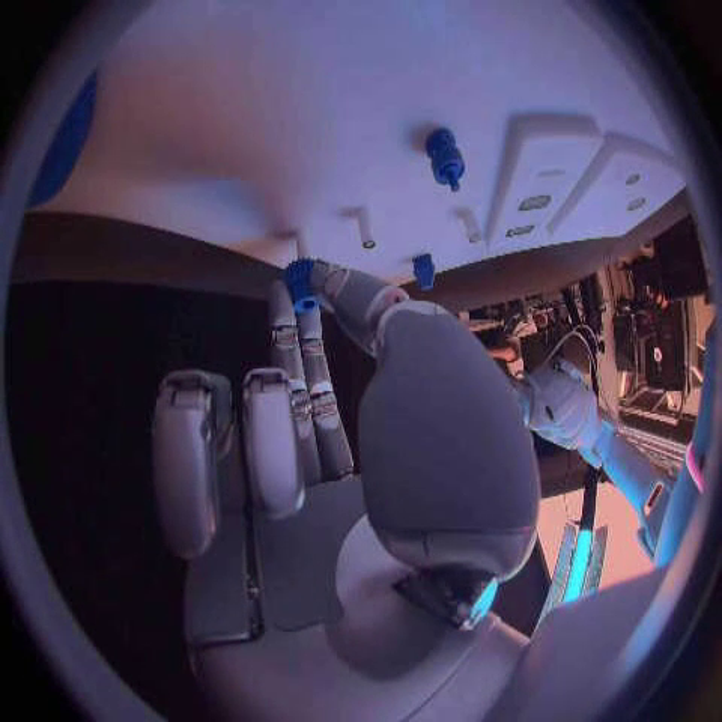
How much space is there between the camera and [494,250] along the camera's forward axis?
0.556 ft

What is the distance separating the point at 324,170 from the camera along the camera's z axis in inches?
3.02

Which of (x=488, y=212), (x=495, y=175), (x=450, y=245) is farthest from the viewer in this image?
(x=450, y=245)

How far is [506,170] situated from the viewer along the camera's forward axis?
0.237ft

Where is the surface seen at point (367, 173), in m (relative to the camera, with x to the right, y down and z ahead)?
(0.006, -0.073, 0.083)

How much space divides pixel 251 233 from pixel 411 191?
0.316 ft

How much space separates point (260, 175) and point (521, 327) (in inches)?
59.36

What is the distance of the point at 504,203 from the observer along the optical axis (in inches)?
3.67

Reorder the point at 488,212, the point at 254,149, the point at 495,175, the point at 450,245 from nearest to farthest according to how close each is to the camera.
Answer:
the point at 254,149 → the point at 495,175 → the point at 488,212 → the point at 450,245

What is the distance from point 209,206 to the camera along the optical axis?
74mm

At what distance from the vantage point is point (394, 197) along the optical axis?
0.101 m

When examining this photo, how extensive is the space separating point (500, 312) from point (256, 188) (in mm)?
1647

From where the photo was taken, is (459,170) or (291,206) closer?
(459,170)

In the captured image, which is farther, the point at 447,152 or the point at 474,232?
the point at 474,232

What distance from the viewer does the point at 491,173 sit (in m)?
0.079

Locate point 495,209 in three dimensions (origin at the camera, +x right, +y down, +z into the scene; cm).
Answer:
(9.7, -8.4, 10.5)

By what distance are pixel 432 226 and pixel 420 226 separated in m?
0.010

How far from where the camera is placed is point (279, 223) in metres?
0.104

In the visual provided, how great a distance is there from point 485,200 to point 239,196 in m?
0.147

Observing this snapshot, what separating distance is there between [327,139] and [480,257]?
0.656 ft

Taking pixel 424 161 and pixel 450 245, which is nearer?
pixel 424 161

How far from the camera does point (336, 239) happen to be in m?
0.134

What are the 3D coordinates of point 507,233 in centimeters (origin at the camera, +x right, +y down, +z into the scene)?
(12.8, -8.6, 12.9)
